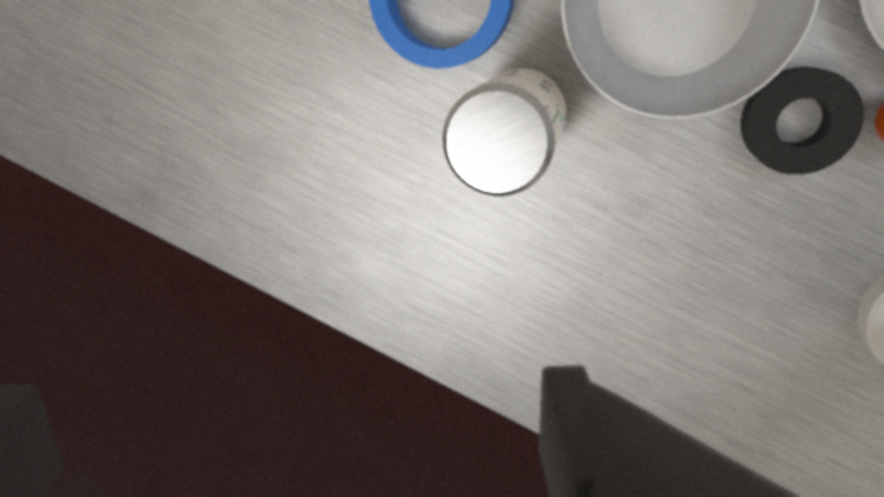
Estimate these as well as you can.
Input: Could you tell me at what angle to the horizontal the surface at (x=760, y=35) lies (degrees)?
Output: 54
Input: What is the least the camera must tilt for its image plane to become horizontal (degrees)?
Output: 25
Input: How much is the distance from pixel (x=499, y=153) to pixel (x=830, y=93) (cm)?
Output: 22
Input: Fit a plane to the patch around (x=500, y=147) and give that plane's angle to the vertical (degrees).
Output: 90
